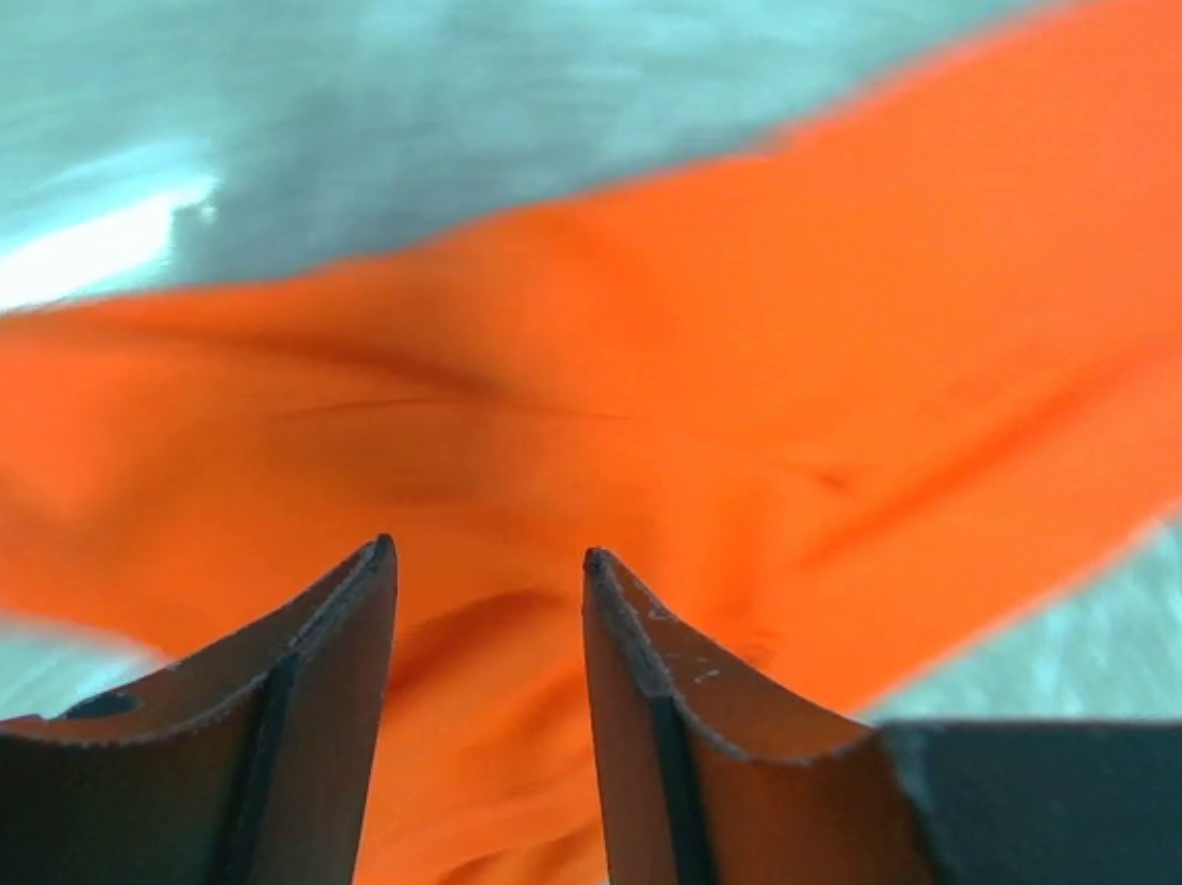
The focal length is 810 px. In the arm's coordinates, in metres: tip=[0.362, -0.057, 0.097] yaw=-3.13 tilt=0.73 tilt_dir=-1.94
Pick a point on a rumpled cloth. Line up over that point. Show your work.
Rumpled cloth: at (542, 425)
Spot straight below the gripper: (407, 468)
Gap right in the picture ≈ 0.039 m
Gap up in the picture ≈ 0.011 m
Picture right, in the arm's axes = (cos(yaw), sin(yaw)) = (cos(-3.13), sin(-3.13)) = (-1.000, -0.012)
Picture up, in the arm's axes = (-sin(yaw), cos(yaw)) = (0.012, -1.000)
Move = gap right × picture right + gap up × picture up = 0.039 × (-1.000, -0.012) + 0.011 × (0.012, -1.000) = (-0.039, -0.011) m
Target = tip + move = (0.362, -0.057) + (-0.039, -0.011) = (0.323, -0.068) m
Length of the move = √((-0.039)² + (-0.011)²) = 0.041 m
Lined up to begin with (within 0.02 m)? 0.041 ≥ 0.02, so no
